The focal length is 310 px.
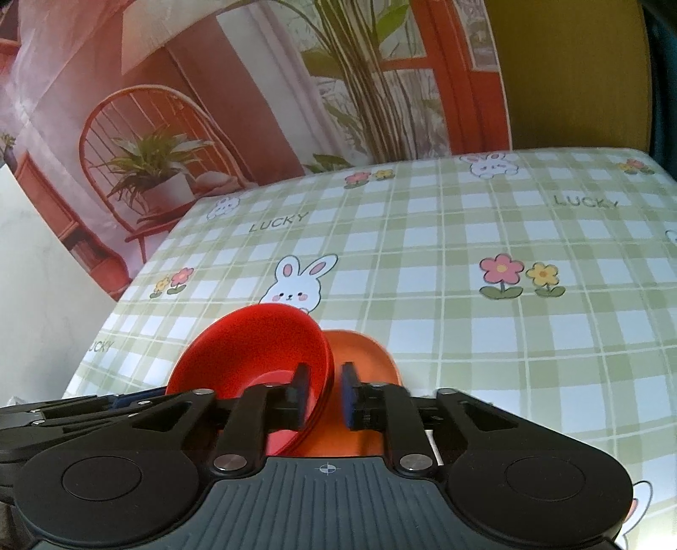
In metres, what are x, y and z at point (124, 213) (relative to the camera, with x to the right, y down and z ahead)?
(-0.537, -0.225, 0.719)

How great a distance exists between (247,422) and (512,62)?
0.541 metres

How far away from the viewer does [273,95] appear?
463 mm

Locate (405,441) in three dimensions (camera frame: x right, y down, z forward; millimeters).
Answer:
(18, 32, 63)

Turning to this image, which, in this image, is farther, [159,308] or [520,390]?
[159,308]

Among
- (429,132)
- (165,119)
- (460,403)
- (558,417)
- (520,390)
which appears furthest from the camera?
(165,119)

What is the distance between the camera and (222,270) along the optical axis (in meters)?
0.415

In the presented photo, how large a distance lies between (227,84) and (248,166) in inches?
7.49

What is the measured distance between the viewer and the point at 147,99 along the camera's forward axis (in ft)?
1.512

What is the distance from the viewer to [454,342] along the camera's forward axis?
228 mm

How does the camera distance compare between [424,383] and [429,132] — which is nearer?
[424,383]

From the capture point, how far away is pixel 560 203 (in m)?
0.277

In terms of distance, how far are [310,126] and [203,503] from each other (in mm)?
573

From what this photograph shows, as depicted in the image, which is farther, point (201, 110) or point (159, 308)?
point (201, 110)

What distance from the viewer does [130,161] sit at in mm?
588

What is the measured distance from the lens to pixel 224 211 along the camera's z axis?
1.826 ft

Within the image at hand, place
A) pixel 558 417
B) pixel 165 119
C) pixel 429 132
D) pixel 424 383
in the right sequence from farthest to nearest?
pixel 165 119, pixel 429 132, pixel 424 383, pixel 558 417

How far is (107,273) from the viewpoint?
893 millimetres

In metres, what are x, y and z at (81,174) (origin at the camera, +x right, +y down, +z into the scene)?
(-0.627, -0.316, 0.601)

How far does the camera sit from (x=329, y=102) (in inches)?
18.17

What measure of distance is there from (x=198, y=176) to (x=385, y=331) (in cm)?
57.8

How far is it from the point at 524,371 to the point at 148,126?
72.2 cm

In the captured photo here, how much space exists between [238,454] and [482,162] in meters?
0.471
